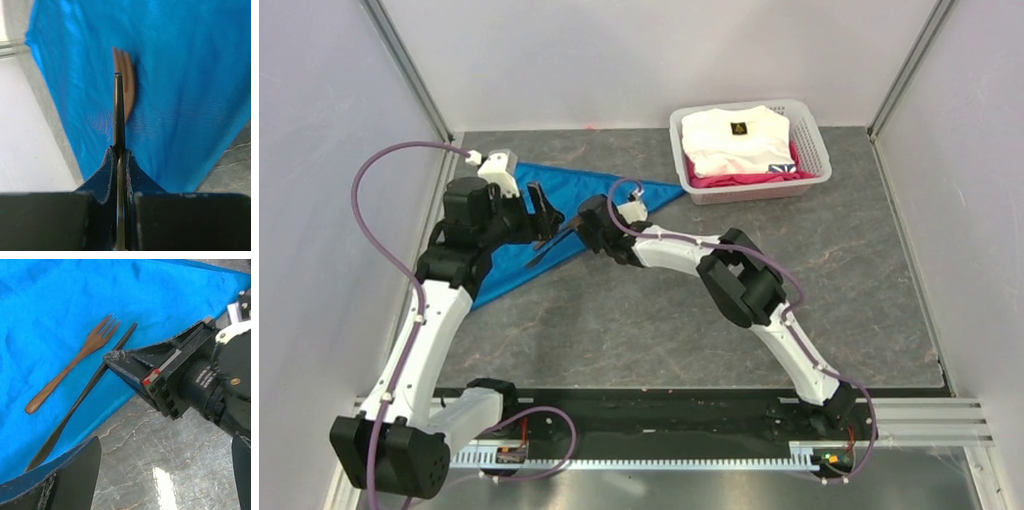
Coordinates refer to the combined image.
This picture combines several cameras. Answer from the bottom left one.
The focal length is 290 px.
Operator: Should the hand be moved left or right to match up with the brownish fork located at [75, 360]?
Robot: Left, I think.
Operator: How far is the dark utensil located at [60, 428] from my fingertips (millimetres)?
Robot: 233 millimetres from the fingertips.
